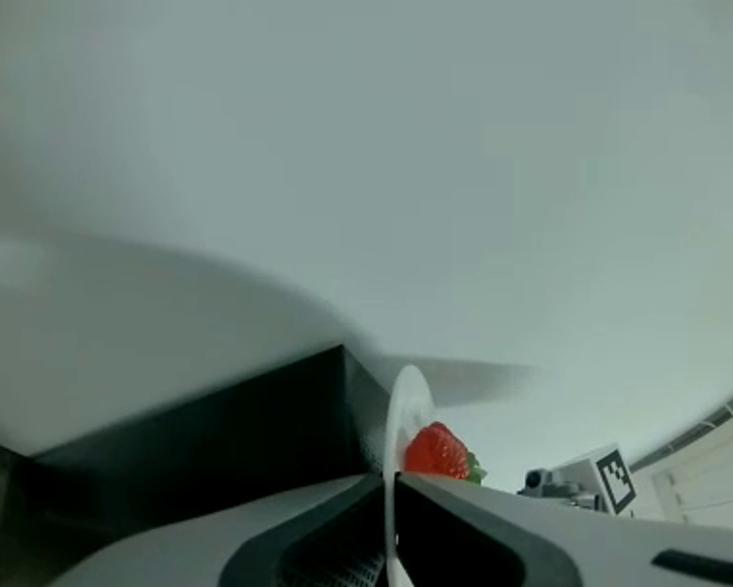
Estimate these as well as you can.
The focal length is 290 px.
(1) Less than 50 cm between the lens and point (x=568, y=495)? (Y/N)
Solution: Y
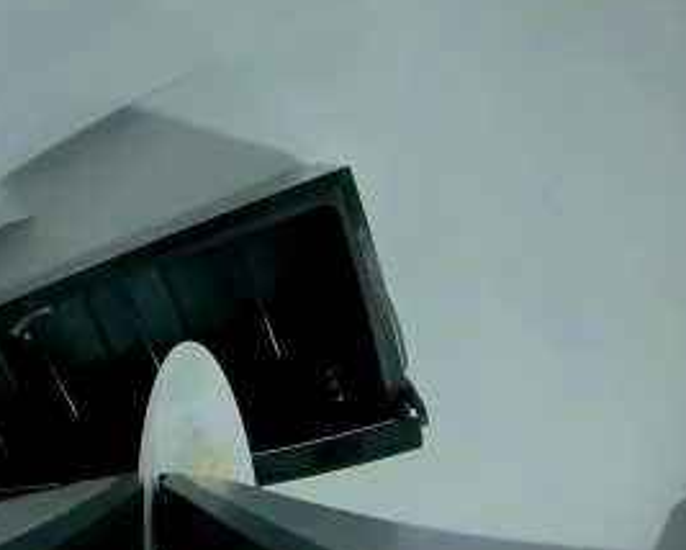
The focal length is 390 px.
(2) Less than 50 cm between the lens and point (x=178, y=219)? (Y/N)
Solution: N
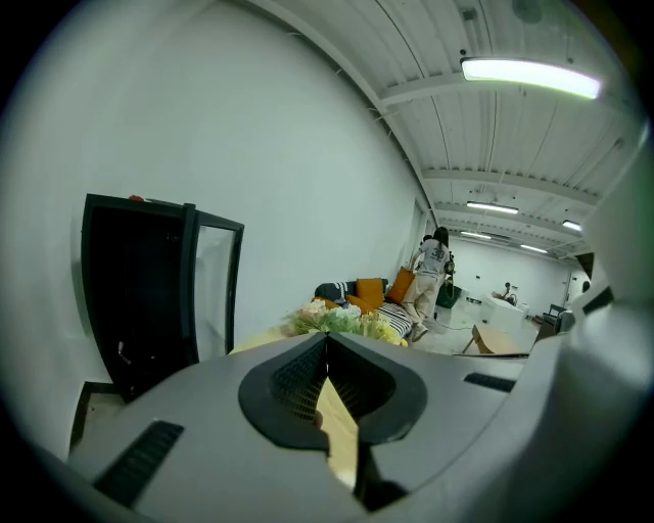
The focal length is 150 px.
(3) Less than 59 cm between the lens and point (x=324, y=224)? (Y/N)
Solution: N
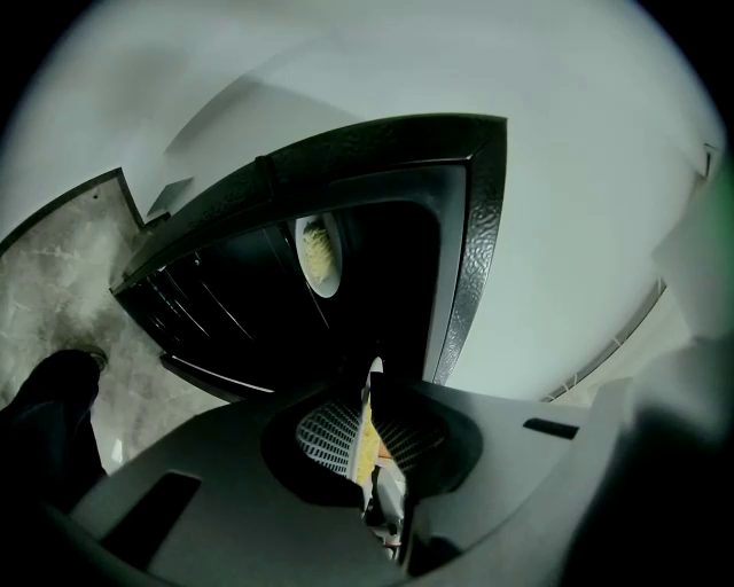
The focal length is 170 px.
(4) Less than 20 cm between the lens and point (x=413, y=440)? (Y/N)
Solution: Y
